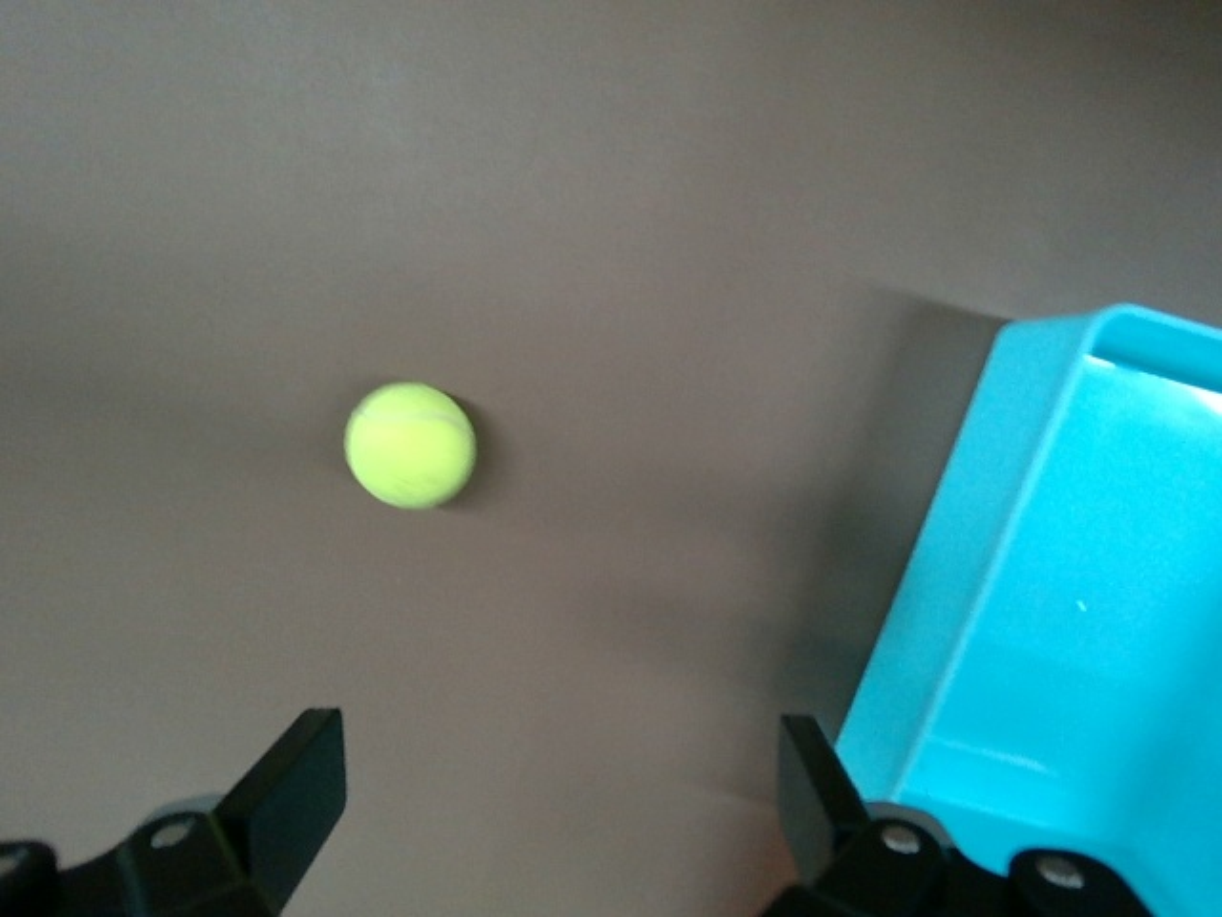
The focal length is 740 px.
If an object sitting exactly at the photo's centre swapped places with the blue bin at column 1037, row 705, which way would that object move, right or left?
Right.
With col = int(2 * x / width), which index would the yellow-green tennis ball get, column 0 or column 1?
Column 0.
